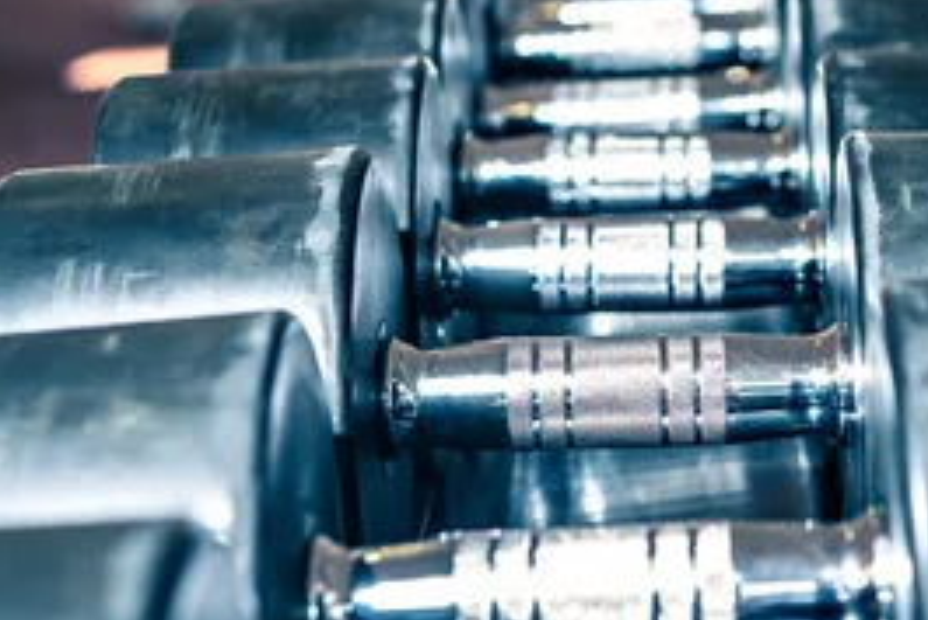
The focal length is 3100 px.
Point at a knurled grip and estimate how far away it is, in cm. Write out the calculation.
Pixel: (618, 390)
Opposite edges: (383, 397), (845, 383)
Size in pixels = sqrt((845 - 383)**2 + (397 - 383)**2) = 462 px
True size ~ 12.2 cm
Distance from the camera = focal length * true size / size in pixels = 3100 * 12.2 / 462 = 81.9 cm
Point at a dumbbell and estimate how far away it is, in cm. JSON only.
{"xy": [530, 380], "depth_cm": 81.6}
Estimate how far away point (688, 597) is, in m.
0.713
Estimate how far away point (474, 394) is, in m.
0.820
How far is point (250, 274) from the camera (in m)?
0.774
